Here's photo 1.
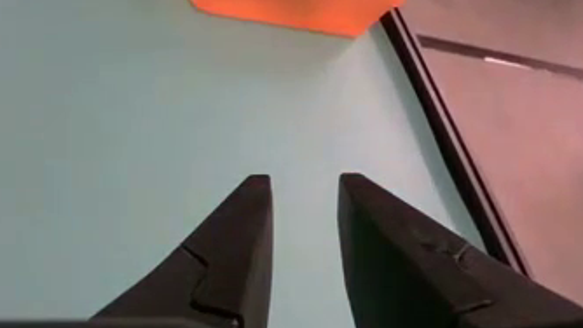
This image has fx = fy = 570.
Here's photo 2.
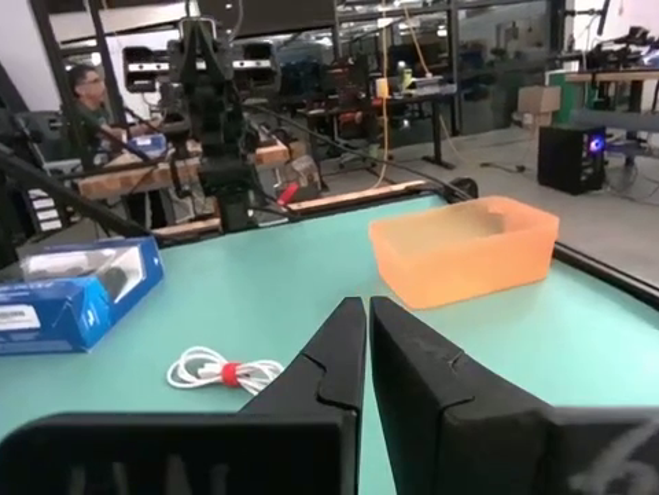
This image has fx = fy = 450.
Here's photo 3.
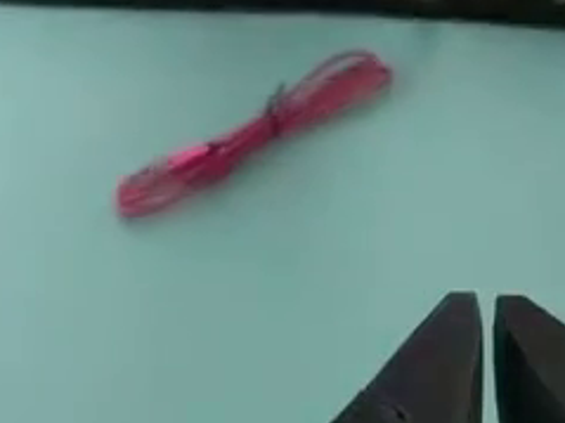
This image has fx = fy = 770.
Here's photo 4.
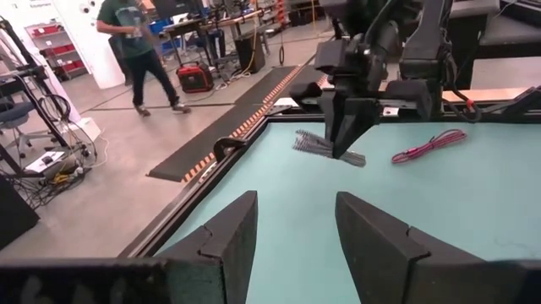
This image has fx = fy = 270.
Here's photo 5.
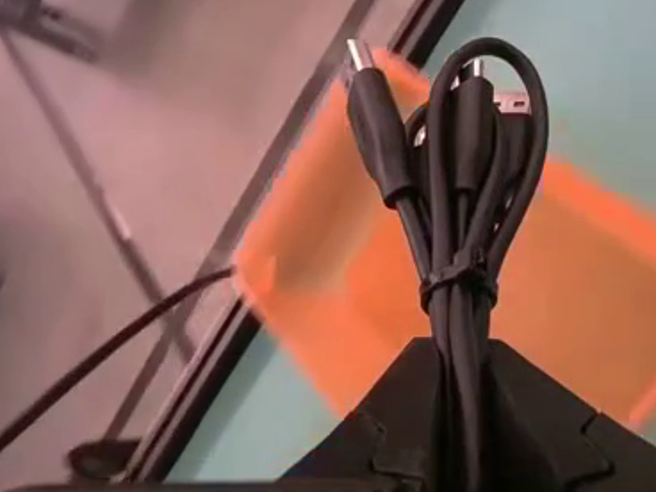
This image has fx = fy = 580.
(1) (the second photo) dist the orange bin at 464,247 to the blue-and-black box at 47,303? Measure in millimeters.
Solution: 429 millimeters
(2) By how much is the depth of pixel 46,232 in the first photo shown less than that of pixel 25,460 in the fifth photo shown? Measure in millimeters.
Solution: 2054 millimeters
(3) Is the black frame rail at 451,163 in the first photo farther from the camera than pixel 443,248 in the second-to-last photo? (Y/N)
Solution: Y
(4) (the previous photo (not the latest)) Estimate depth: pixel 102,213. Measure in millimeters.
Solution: 2059 millimeters
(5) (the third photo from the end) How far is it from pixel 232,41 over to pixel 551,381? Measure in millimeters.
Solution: 370 millimeters
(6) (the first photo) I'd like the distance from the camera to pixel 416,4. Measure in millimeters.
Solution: 2313 millimeters
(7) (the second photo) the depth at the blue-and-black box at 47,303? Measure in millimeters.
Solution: 452 millimeters
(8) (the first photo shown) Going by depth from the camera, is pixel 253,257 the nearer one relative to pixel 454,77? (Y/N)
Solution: Y
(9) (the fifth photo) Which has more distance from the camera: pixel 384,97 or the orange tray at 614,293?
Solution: the orange tray at 614,293
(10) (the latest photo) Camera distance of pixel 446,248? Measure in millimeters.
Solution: 105 millimeters
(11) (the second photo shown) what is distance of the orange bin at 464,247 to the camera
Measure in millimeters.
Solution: 447 millimeters
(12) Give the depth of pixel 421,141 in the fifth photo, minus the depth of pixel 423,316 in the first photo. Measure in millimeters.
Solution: 60 millimeters
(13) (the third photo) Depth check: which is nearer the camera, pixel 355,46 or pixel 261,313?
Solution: pixel 261,313
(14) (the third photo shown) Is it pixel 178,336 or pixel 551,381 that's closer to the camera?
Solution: pixel 551,381
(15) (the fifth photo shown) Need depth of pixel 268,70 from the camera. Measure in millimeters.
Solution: 1836 millimeters
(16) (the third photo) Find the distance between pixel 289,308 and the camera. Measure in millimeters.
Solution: 312 millimeters
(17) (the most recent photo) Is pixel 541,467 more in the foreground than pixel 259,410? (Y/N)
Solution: Y
